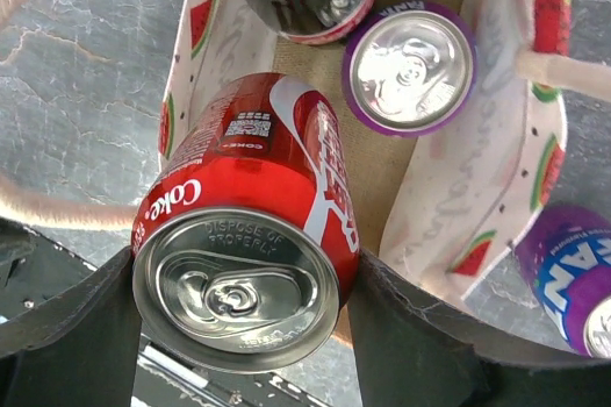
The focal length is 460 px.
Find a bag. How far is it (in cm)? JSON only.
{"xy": [223, 43], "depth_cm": 24.9}
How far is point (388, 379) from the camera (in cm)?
10.2
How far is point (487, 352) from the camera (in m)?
0.069
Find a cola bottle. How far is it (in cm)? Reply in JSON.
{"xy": [316, 11], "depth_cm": 18.2}
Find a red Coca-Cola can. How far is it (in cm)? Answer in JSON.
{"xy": [246, 241], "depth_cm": 10.7}
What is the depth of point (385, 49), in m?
0.209
